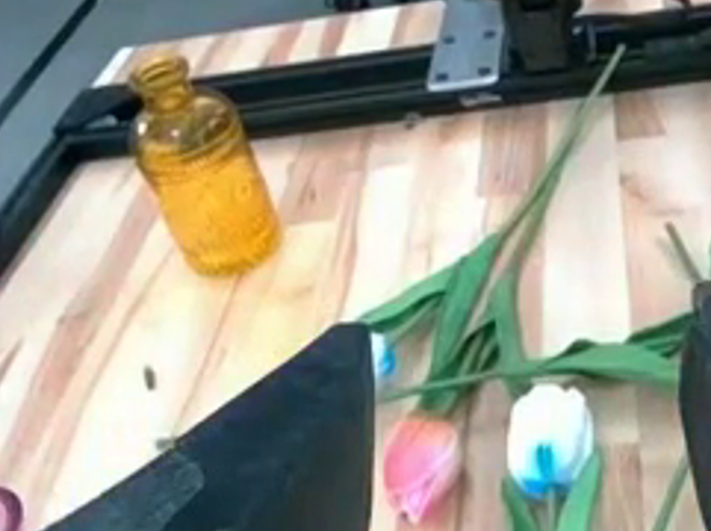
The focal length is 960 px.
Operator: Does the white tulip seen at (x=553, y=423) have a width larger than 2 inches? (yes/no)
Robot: No.
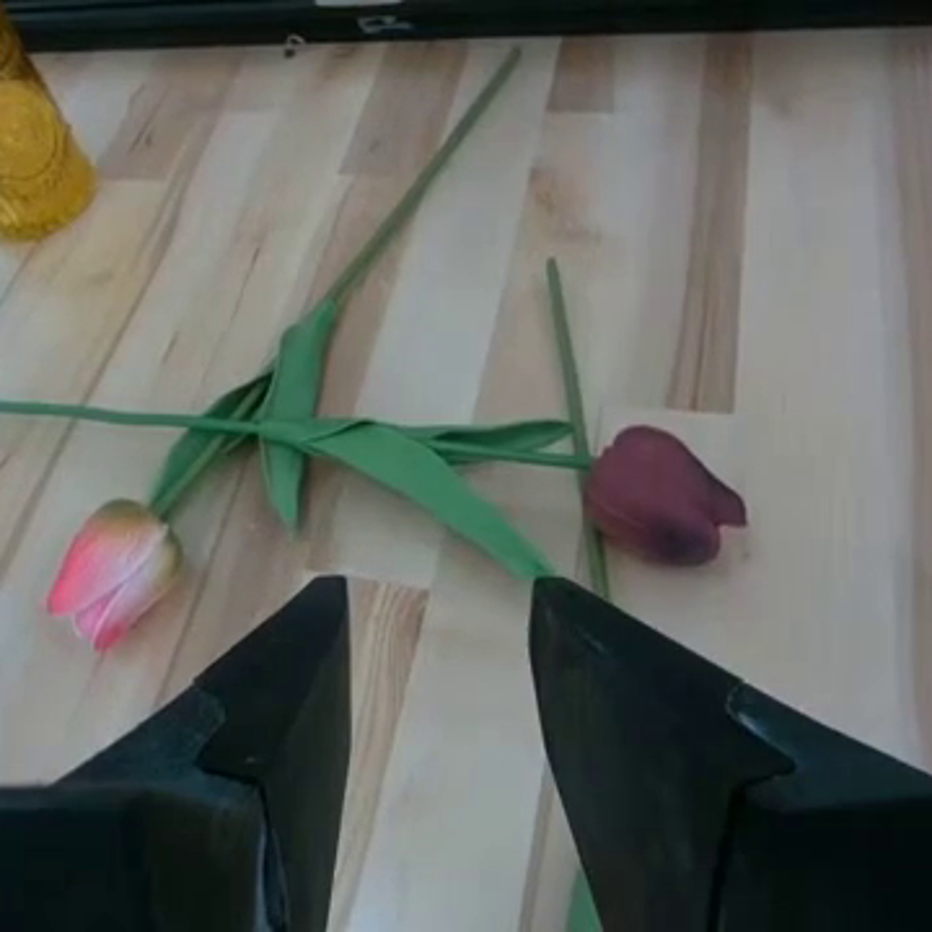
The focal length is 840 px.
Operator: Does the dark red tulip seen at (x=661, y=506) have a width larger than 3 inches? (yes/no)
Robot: No.
